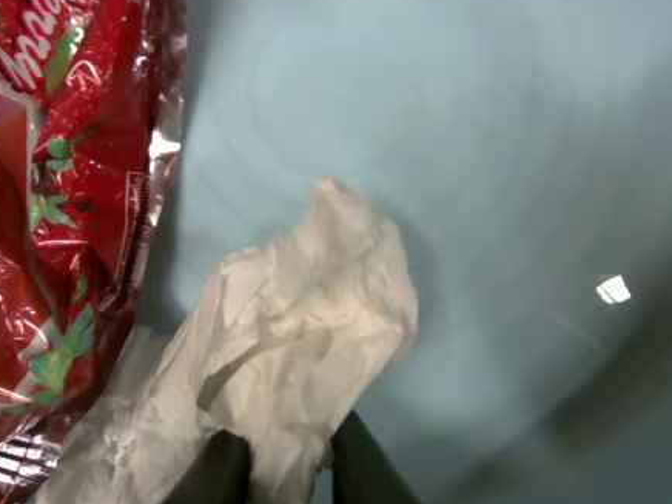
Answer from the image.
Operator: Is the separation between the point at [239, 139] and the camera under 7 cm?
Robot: nope
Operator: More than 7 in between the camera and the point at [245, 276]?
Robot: nope
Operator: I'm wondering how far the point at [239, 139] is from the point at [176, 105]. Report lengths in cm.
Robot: roughly 1.3 cm
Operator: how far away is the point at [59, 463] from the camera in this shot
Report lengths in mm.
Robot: roughly 79 mm
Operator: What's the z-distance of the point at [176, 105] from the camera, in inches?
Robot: roughly 3.5 in
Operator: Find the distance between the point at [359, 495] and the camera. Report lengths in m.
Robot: roughly 0.064 m
